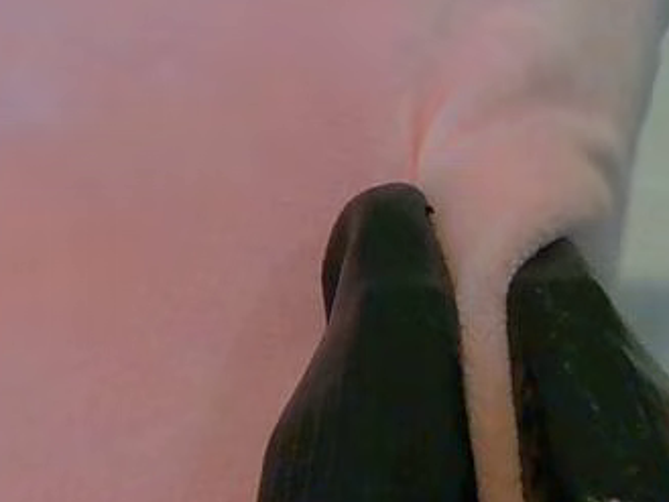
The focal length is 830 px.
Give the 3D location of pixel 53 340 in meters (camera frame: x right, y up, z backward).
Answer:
(-0.038, -0.012, -0.117)

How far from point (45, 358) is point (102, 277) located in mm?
14

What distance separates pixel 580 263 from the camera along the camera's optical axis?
0.075m

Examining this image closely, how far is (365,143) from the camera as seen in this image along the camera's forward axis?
0.414 ft

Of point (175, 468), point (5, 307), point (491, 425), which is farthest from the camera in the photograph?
point (5, 307)

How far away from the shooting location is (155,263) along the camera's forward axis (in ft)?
0.401

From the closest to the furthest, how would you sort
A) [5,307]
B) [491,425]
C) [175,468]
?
1. [491,425]
2. [175,468]
3. [5,307]

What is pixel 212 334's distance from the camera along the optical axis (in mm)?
111

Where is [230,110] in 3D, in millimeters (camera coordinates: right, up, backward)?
(-17, 24, -139)

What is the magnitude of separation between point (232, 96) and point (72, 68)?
1.47 inches

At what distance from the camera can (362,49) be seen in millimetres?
140

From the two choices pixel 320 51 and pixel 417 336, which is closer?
pixel 417 336

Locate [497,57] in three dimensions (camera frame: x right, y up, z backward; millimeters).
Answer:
(26, 30, -127)

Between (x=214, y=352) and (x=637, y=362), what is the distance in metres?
0.059

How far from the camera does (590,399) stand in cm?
6.1

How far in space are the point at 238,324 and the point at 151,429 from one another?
1.7cm

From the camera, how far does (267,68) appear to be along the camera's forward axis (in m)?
0.143

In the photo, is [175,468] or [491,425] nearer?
[491,425]

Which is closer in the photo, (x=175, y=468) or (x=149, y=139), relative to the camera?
(x=175, y=468)

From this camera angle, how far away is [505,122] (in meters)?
0.110

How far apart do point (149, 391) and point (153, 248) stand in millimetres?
24

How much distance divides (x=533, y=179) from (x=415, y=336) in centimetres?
3.3

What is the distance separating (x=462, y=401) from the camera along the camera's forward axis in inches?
2.51
